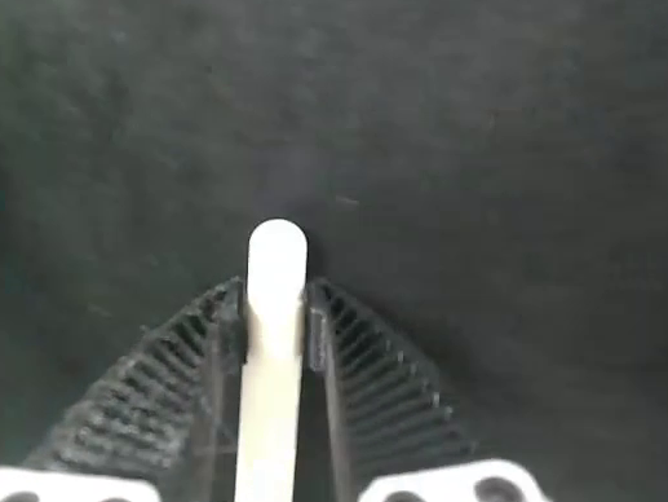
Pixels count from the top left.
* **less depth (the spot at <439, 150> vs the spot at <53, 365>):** The spot at <439, 150>
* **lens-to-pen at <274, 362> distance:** 123 millimetres
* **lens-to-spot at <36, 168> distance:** 126 millimetres
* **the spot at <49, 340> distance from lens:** 136 millimetres
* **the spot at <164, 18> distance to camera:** 115 millimetres
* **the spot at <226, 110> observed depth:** 118 millimetres
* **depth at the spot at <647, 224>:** 116 millimetres
